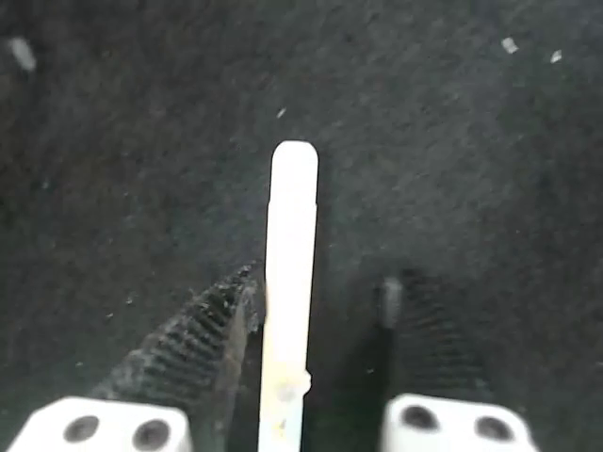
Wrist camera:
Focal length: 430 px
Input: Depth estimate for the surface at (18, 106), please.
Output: 4.6 inches
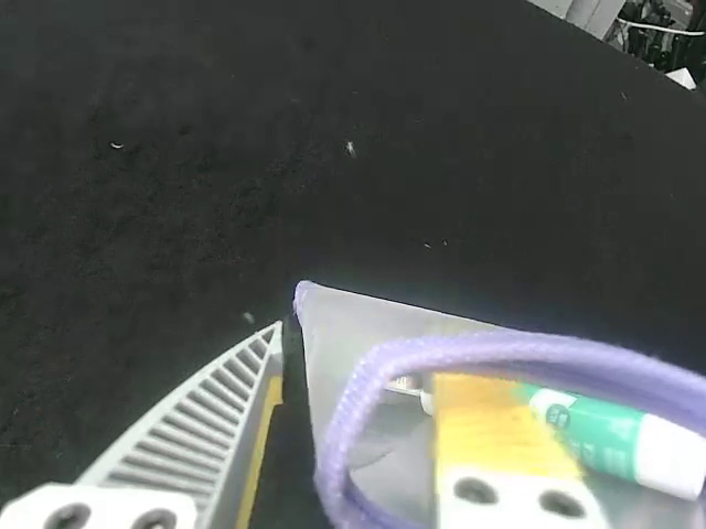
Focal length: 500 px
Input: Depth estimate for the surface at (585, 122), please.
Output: 13.7 inches
